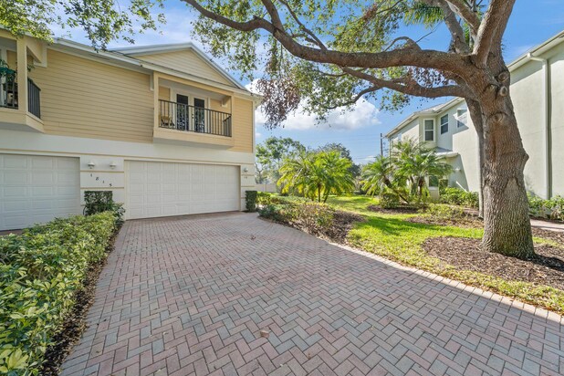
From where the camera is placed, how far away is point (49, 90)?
324 inches

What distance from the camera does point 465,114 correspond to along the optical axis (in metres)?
14.0

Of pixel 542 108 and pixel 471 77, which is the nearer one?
pixel 471 77

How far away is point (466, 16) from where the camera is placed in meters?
5.18

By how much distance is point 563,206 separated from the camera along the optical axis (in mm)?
8538

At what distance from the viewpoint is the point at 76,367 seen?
2227mm

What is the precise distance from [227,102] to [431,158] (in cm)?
1135

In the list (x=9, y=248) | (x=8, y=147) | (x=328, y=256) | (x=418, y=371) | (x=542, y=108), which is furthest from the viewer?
(x=542, y=108)

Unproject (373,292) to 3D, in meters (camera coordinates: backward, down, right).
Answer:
(-3.64, 1.71, 1.50)

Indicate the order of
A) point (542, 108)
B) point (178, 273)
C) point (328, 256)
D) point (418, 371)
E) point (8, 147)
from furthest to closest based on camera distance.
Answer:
point (542, 108)
point (8, 147)
point (328, 256)
point (178, 273)
point (418, 371)

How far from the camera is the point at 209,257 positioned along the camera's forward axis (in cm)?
525

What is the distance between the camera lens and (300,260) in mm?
5088

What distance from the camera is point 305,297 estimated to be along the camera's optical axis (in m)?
3.47

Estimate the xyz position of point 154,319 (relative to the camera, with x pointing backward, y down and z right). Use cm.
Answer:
(-298, 175, -168)

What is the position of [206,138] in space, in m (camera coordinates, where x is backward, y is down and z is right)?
(-10.64, -2.32, -3.54)

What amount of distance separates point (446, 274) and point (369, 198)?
1571 cm

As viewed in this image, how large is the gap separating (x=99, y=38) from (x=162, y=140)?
13.3ft

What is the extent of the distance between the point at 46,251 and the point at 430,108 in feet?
71.9

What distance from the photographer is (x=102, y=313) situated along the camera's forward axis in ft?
10.3

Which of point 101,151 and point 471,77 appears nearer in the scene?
point 471,77

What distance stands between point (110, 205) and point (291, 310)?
8392 mm

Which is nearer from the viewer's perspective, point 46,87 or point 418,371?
point 418,371

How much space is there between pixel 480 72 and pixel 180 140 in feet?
33.1
